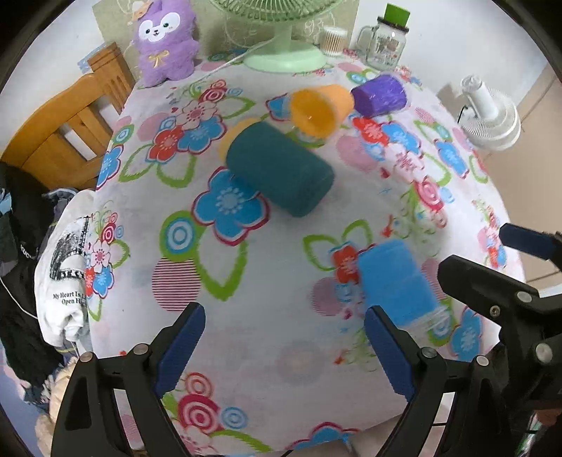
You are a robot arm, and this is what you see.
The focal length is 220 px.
For the point at [206, 396] versus the point at [221, 201], closer to the camera is the point at [206, 396].
Along the camera's viewing axis, the point at [466, 282] is 0.067m out.
The distance between the lens and the point at [265, 92] is 0.294m.
